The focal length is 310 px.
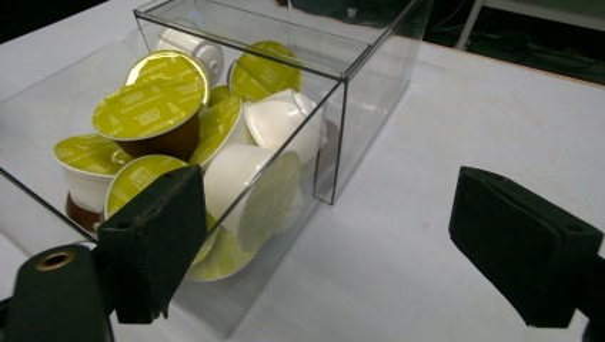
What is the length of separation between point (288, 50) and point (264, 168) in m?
0.110

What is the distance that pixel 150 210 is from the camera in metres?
0.067

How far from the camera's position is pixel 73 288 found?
51 millimetres

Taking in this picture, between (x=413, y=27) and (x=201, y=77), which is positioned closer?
(x=201, y=77)

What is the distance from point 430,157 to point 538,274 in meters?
0.216

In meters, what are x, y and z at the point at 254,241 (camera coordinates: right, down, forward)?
(-0.023, 0.034, 0.149)

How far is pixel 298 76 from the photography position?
0.216 meters

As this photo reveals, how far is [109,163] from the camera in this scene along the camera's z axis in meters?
0.155

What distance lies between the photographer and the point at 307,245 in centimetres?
21.4

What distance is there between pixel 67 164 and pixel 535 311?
18.3 cm

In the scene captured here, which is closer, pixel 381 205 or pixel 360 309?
pixel 360 309

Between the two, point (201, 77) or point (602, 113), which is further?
point (602, 113)

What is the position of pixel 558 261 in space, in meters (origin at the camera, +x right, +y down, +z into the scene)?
(0.051, 0.018, 0.061)

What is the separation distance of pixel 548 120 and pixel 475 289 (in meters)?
0.210

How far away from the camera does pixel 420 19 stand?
25.6 centimetres

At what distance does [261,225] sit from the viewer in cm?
14.8

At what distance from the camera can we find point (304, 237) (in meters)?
0.219

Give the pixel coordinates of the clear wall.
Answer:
(314, 134)
